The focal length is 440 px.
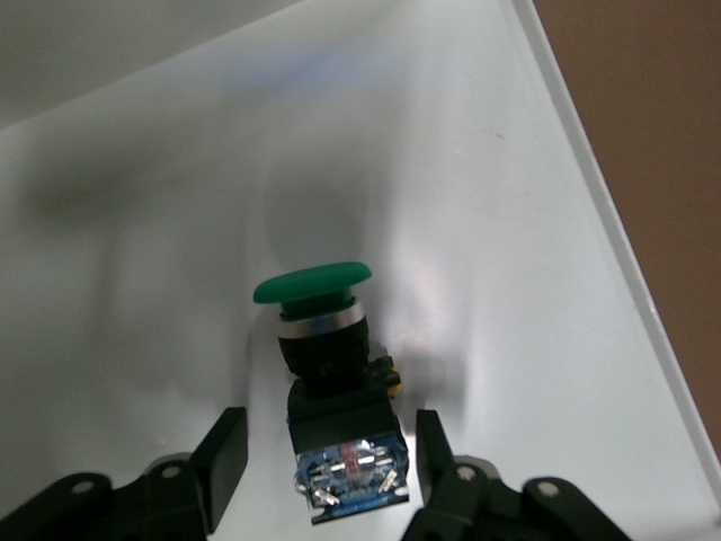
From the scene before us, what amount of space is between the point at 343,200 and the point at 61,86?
4.17 inches

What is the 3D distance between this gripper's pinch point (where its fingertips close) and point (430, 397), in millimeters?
39

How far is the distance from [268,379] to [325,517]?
5.3cm

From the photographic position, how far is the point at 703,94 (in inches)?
7.72

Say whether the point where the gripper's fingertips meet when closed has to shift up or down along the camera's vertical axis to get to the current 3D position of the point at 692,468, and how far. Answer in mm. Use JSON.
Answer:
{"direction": "down", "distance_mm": 20}

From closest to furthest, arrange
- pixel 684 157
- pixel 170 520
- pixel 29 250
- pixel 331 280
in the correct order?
pixel 170 520, pixel 331 280, pixel 29 250, pixel 684 157

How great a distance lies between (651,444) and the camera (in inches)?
6.87

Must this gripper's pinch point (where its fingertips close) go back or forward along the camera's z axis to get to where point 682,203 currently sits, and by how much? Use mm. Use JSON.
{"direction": "forward", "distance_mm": 34}

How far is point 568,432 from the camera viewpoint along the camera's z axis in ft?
0.568

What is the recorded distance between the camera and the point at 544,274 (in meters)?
0.169

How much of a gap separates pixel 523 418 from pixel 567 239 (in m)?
0.073

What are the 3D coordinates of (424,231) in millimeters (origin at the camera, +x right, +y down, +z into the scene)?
(23, -16, 167)

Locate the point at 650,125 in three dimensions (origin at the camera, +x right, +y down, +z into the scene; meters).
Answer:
(0.128, -0.065, 0.192)

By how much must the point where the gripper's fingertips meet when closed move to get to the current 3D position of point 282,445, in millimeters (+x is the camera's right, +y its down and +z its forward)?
(-21, 8, 6)

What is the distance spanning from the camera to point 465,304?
16.9 cm

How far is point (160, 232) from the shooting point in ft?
0.536

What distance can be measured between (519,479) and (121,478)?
157mm

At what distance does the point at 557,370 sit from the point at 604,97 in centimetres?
11.8

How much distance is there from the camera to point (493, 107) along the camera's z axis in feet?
0.540

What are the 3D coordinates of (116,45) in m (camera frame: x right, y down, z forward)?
(-0.082, -0.076, 0.144)

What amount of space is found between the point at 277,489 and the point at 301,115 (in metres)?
0.145

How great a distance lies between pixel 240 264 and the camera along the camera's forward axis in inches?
6.51

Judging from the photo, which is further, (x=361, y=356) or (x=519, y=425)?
(x=519, y=425)

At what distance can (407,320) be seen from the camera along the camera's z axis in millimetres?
169

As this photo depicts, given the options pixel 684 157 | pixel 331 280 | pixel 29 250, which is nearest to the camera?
pixel 331 280

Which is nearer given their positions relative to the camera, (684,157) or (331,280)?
(331,280)

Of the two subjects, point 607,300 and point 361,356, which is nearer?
point 361,356
